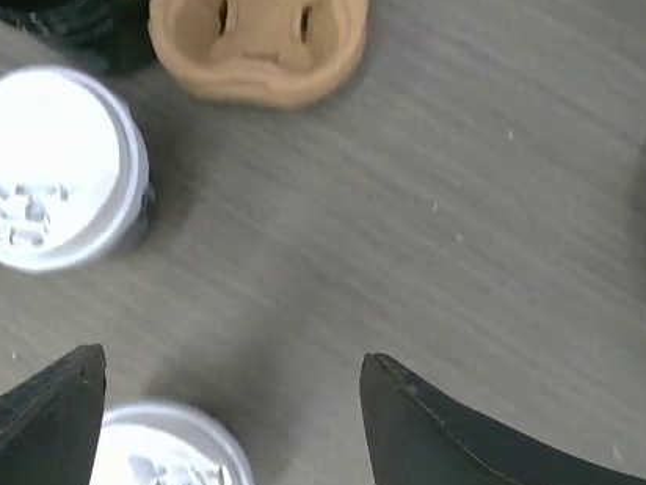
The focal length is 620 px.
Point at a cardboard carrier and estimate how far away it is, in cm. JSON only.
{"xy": [262, 5], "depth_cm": 33.4}
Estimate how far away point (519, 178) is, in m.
0.338
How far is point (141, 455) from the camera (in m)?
0.255
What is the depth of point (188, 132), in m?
0.358
